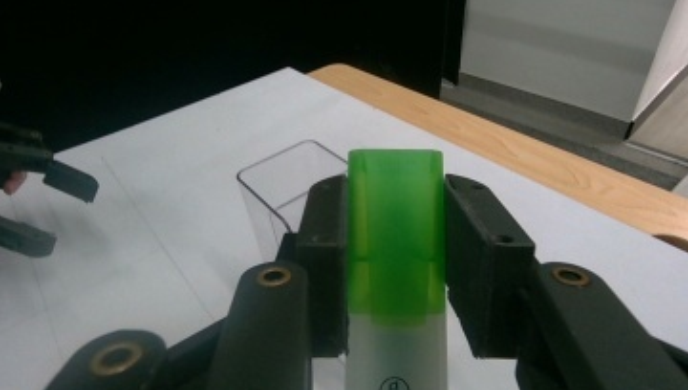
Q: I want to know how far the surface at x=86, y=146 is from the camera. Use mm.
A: Maybe 515 millimeters.
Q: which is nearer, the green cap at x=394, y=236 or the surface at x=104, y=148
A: It's the green cap at x=394, y=236.
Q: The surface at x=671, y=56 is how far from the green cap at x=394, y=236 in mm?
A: Around 1927 millimeters, point to point.
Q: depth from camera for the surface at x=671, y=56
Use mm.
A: Maybe 1485 millimeters.
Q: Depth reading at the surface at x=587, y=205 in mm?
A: It's roughly 386 millimeters from the lens.
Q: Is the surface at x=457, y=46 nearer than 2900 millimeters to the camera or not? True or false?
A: True
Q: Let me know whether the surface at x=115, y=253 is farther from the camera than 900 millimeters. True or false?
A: False
